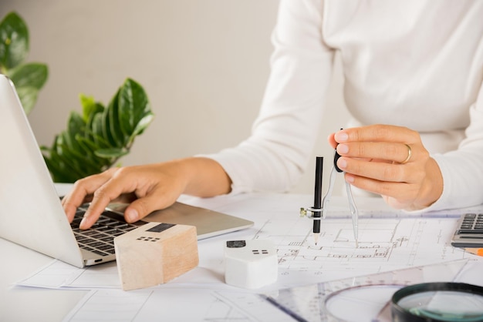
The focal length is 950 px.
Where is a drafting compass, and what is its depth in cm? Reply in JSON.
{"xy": [326, 199], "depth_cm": 108.0}
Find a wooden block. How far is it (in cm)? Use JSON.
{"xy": [155, 254], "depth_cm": 99.2}
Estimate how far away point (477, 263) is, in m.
1.031
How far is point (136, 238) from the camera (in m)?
1.000
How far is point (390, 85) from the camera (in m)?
1.510
